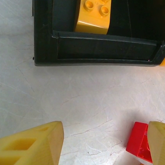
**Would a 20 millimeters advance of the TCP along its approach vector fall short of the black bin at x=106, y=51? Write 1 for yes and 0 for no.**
1

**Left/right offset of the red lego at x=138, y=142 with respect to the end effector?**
Estimate: 0.033 meters to the right.

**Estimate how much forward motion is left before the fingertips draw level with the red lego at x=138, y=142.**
About 0.034 meters.

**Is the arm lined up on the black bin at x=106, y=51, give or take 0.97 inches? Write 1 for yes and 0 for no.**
0

